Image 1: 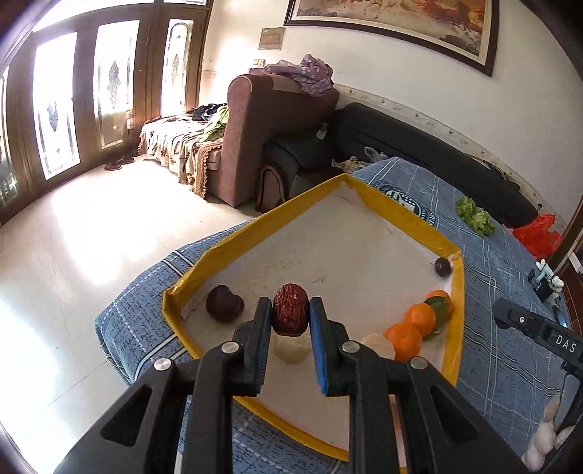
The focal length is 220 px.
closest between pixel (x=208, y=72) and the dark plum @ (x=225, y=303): the dark plum @ (x=225, y=303)
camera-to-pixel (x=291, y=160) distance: 125.0cm
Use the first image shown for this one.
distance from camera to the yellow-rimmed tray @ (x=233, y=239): 18.3cm
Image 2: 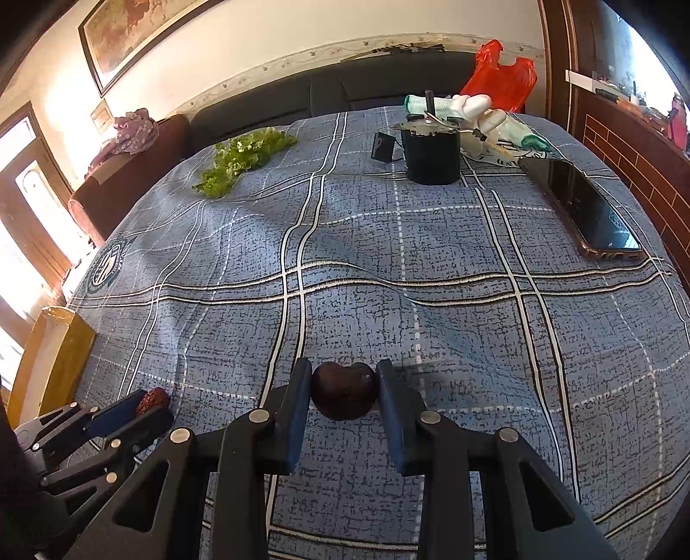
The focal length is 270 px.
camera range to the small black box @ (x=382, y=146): 25.0cm
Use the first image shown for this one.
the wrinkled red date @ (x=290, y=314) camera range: 10.5cm
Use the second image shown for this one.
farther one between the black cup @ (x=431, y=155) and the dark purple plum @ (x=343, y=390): the black cup
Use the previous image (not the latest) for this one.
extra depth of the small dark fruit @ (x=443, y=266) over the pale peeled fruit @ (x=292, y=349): 12.6cm
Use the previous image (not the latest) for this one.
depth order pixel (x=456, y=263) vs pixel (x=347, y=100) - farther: pixel (x=347, y=100)
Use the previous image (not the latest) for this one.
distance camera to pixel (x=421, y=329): 18.1cm
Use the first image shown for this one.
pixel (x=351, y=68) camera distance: 139.7cm
